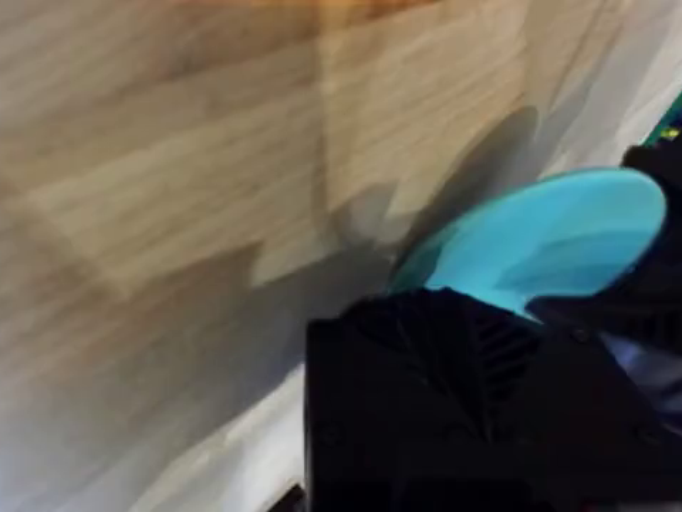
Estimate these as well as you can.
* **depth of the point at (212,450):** 0.16 meters
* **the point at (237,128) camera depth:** 0.08 meters
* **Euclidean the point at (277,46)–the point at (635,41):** 0.28 meters
